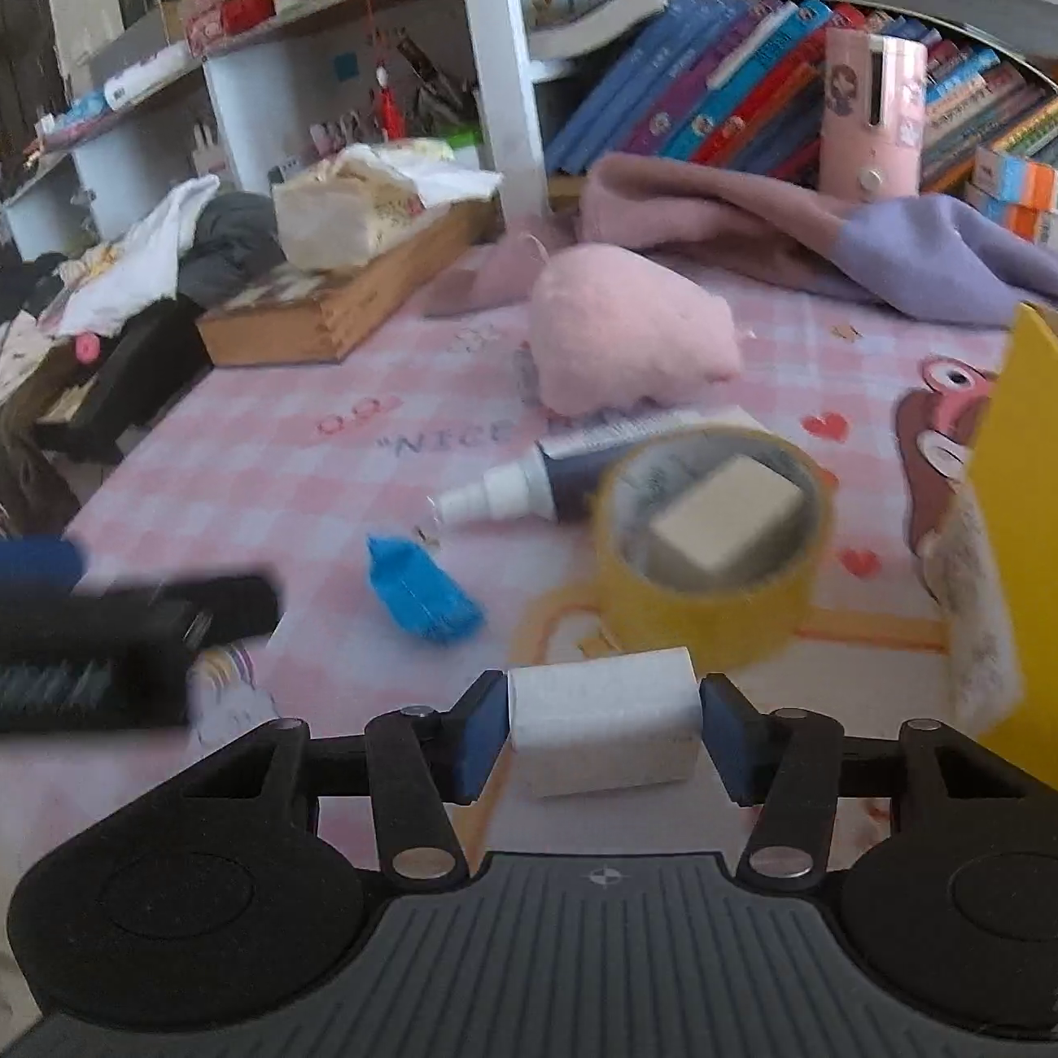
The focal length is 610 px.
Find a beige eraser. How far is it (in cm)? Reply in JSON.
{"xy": [723, 534], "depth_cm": 19.6}
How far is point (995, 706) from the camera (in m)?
0.149
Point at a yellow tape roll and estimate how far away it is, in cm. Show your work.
Pixel: (727, 630)
Edges: (594, 512), (814, 577)
Size in the image = √((814 - 594)² + (577 - 512)²) = 229 px
Actual size ≈ 7.6 cm
Depth = focal length × actual size / size in the image = 610 × 7.6 / 229 = 20.2 cm
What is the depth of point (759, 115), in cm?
41.9
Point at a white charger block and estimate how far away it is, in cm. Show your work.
Pixel: (610, 721)
Edges: (511, 736), (701, 711)
Size in the image = √((701 - 511)² + (736 - 711)²) = 192 px
Actual size ≈ 4.1 cm
Depth = focal length × actual size / size in the image = 610 × 4.1 / 192 = 13.0 cm
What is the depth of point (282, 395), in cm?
36.7
